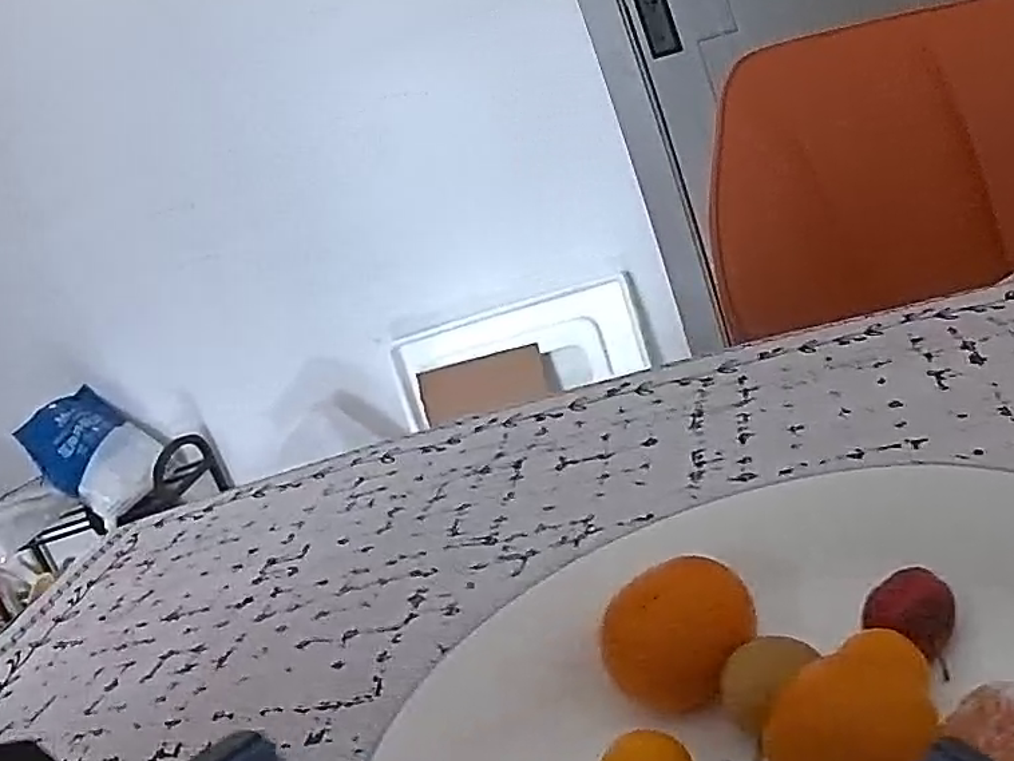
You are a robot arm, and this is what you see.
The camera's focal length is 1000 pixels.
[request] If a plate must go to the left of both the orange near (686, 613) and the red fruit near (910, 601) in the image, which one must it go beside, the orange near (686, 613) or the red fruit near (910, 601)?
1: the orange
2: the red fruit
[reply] 1
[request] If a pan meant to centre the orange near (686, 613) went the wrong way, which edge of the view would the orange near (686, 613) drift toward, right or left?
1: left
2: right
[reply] 2
